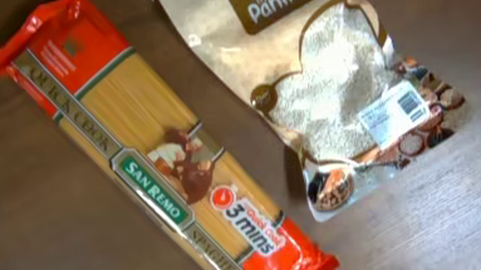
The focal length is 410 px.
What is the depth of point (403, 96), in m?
0.323
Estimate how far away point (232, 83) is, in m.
0.333
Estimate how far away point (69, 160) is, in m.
0.344
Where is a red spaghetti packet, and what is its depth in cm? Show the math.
Pixel: (68, 58)
Edges: (131, 195), (202, 122)
Span in pixels = sqrt((202 - 131)^2 + (195 - 122)^2) = 102 px
Actual span: about 8.0 cm
Distance = focal length * actual span / span in pixels = 410 * 8.0 / 102 = 32.2 cm
